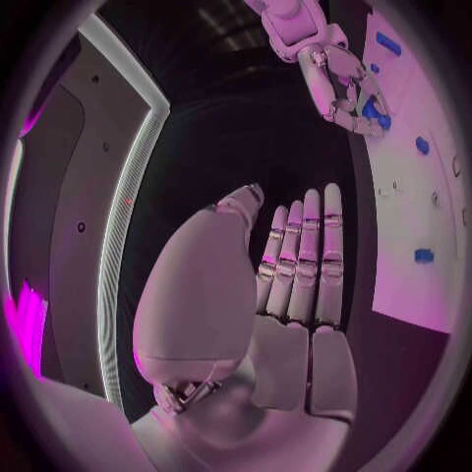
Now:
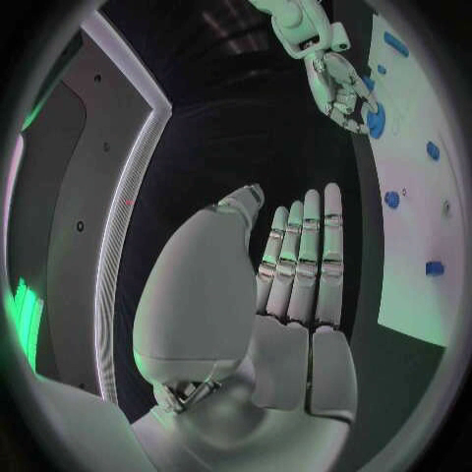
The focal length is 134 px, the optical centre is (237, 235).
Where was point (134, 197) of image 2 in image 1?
[134, 196]
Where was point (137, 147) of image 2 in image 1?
[136, 146]
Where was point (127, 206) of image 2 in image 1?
[127, 206]
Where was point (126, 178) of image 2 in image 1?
[125, 178]
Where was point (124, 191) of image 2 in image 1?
[124, 191]
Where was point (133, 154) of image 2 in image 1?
[132, 154]
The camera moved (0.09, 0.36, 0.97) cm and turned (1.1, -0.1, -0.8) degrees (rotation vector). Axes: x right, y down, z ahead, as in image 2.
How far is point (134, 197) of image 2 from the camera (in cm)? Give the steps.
In image 1: (134, 196)
Lens distortion: too large to triangulate
Depth ≈ 96.5 cm
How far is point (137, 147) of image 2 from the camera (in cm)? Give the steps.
In image 1: (136, 146)
Lens distortion: too large to triangulate
Depth ≈ 98.5 cm
